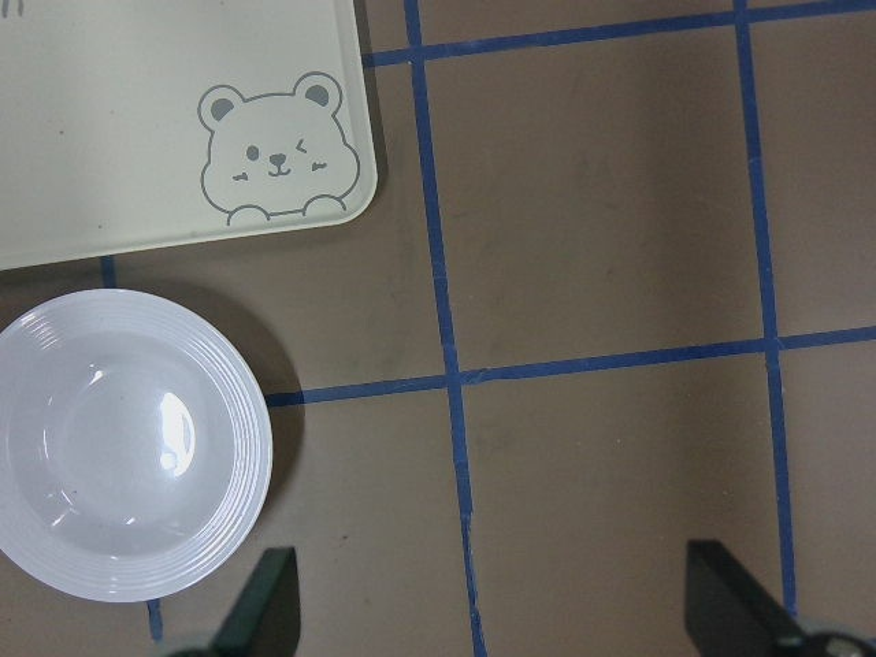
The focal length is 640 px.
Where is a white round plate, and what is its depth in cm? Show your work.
Location: (134, 424)
Edge pixels: (136, 292), (136, 600)
Size in pixels = 600 - 292 = 308 px
True size ≈ 22.4 cm
Distance = focal length × true size / size in pixels = 640 × 22.4 / 308 = 46.5 cm
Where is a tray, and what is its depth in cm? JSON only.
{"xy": [166, 122], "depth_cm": 46.2}
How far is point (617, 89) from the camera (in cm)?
46.1
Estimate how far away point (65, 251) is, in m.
0.470
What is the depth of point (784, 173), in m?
0.465
